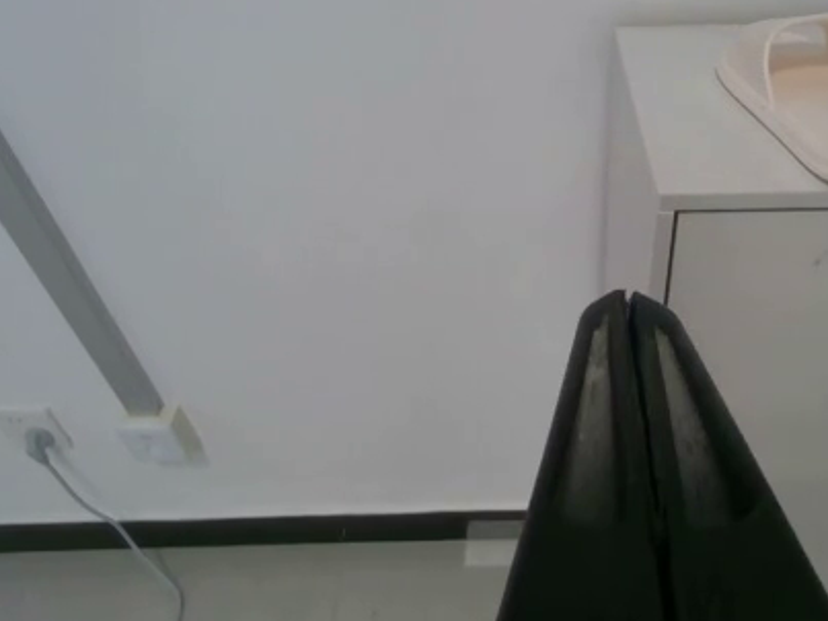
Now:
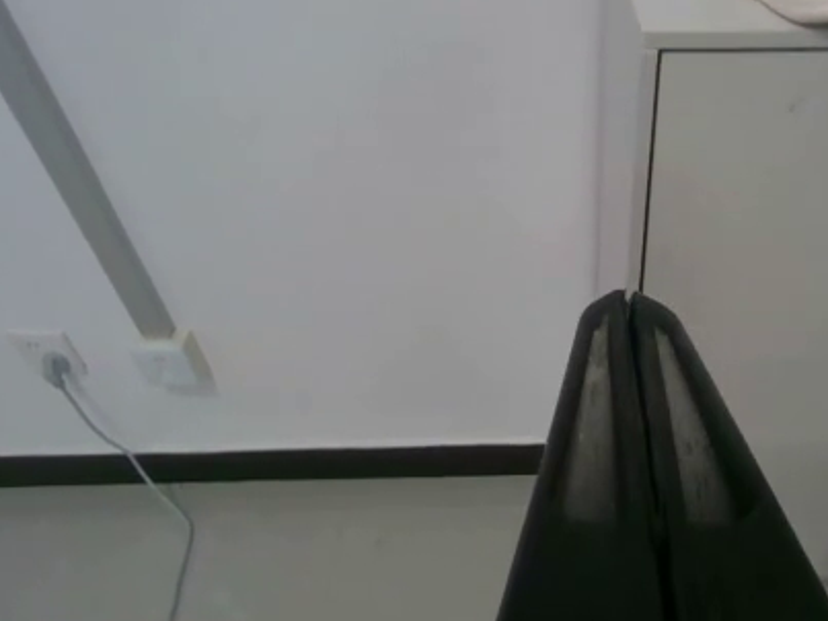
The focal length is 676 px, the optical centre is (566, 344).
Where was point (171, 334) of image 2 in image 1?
[159, 411]
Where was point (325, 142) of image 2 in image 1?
[319, 229]
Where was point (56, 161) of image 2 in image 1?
[36, 248]
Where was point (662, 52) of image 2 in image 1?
[679, 213]
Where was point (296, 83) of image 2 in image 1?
[289, 171]
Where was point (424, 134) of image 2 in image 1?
[422, 221]
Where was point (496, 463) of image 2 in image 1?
[494, 530]
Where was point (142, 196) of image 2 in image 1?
[127, 279]
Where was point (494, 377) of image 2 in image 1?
[492, 449]
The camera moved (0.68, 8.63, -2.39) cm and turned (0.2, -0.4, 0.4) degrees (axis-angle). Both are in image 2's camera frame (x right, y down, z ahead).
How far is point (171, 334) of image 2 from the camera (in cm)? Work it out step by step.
Match in image 1: (159, 411)
Lens distortion: small
Without the rotation = (159, 411) rotated by (-0.2, 0.4, -0.4) degrees = (166, 416)
Shift in y = 416 - 334 = 82 px
Pixels from centre = 416 - 344 = 72 px
Depth = (focal length * move down - pixels from centre * move ahead) / shift = (676 * 8.63 - 72 * (-2.39)) / 82 = (5833.88 - (-172.08)) / 82 = 6005.96 / 82 = 73.2 cm
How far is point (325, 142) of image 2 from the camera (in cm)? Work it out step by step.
Match in image 1: (319, 229)
Lens distortion: small
Without the rotation = (319, 229) rotated by (-0.2, 0.4, -0.4) degrees = (324, 233)
Shift in y = 233 - 142 = 91 px
Pixels from centre = 233 - 344 = -111 px
Depth = (focal length * move down - pixels from centre * move ahead) / shift = (676 * 8.63 - (-111) * (-2.39)) / 91 = (5833.88 - 265.29) / 91 = 5568.59 / 91 = 61.2 cm
